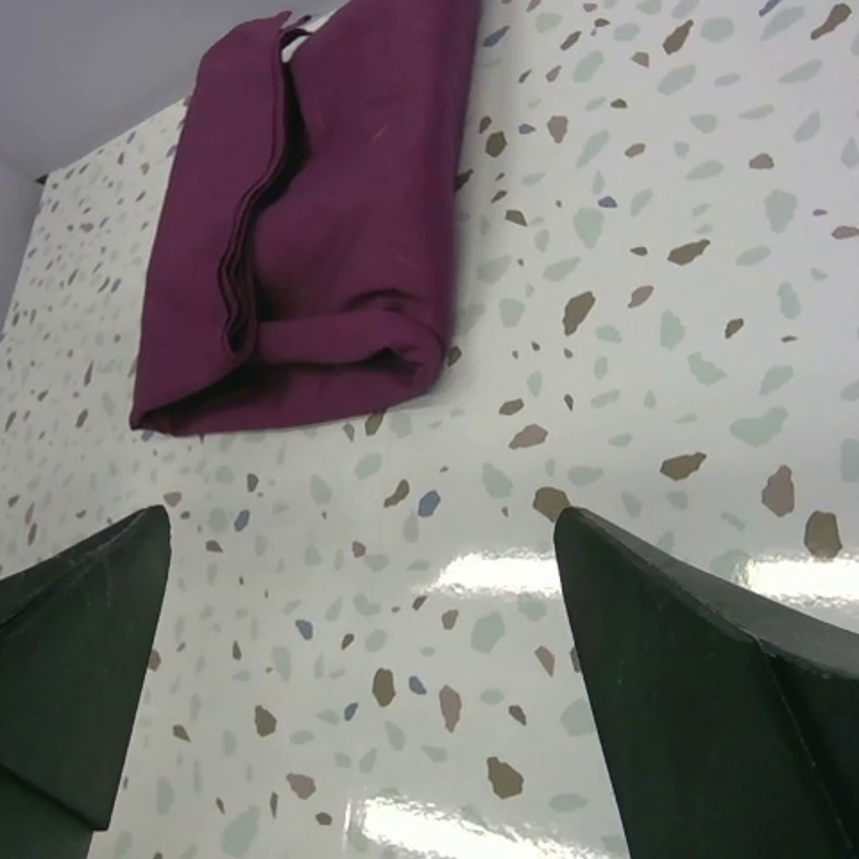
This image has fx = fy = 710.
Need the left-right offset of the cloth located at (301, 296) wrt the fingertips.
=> Estimate: 4.2 cm left.
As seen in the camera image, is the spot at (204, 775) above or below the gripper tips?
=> The spot at (204, 775) appears below the gripper tips in the camera image.
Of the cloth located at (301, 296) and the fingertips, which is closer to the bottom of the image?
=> The fingertips are closer to the bottom edge than the cloth located at (301, 296).
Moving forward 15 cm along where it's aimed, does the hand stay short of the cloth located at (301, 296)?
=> yes
